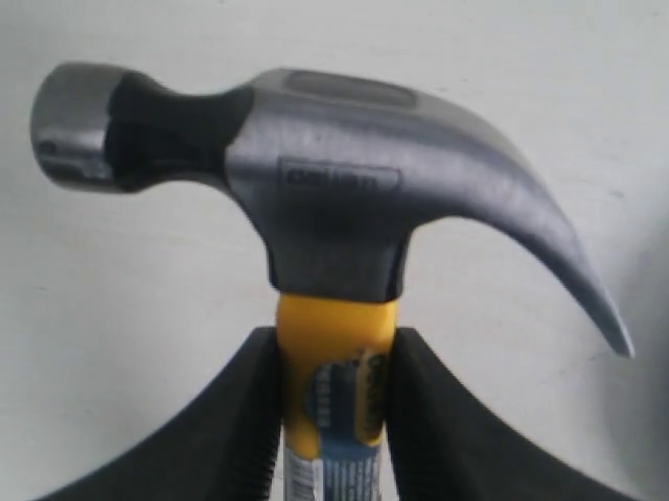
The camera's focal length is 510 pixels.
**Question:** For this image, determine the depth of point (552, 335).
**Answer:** 18.8 centimeters

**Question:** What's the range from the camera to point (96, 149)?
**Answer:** 7.5 centimeters

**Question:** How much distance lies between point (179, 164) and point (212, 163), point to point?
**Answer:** 0.6 centimeters

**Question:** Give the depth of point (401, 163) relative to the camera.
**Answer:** 7.6 centimeters

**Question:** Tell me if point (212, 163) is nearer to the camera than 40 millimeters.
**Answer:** Nope

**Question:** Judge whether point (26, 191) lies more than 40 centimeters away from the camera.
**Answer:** Nope

